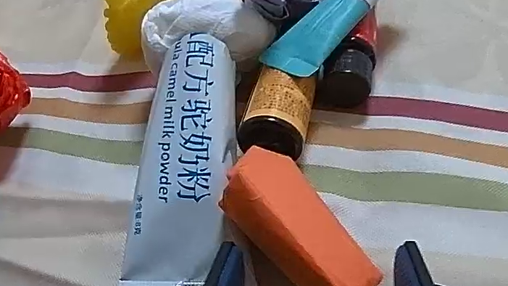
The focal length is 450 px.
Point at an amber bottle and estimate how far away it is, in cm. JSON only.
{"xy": [280, 108], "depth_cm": 15.1}
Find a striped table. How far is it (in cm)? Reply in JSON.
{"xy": [501, 184], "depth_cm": 15.2}
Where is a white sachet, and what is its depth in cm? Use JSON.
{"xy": [182, 177], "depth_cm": 13.4}
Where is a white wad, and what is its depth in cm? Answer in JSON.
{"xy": [203, 25], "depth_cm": 16.1}
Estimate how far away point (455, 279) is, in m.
0.129
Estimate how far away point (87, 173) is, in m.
0.162
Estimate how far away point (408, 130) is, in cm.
17.1
